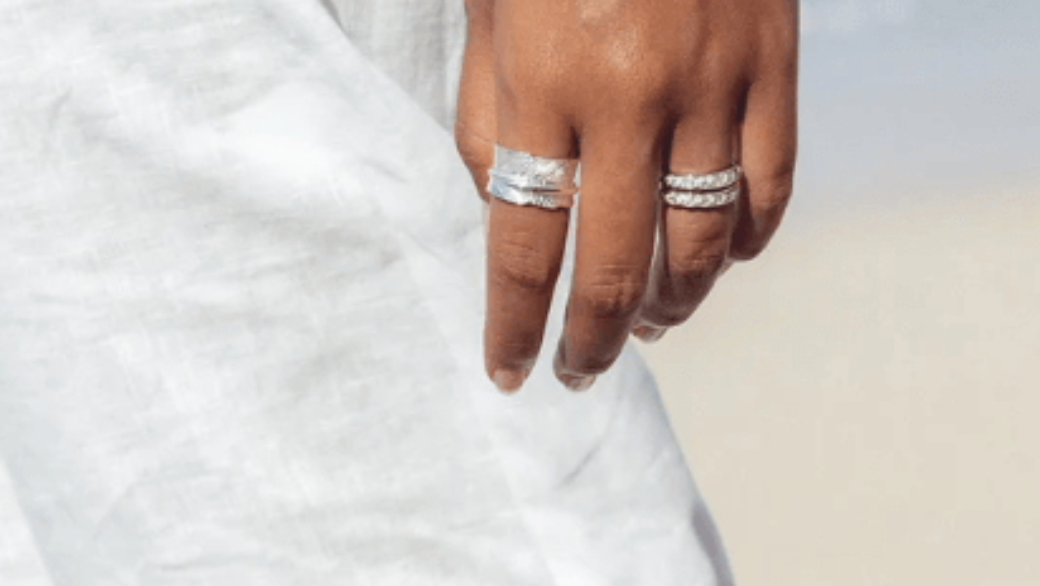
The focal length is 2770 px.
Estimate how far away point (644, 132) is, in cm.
63.9
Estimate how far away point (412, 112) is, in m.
0.697
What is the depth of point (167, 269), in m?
0.679
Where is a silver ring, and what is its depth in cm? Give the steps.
Pixel: (533, 180)
Edge pixels: (488, 173), (576, 188)
Apparent size = √((576 − 488)² + (188 − 173)²) = 89 px
Physical size ≈ 2.1 cm
Depth = focal length × physical size ÷ apparent size = 2770 × 2.1 ÷ 89 = 65.4 cm
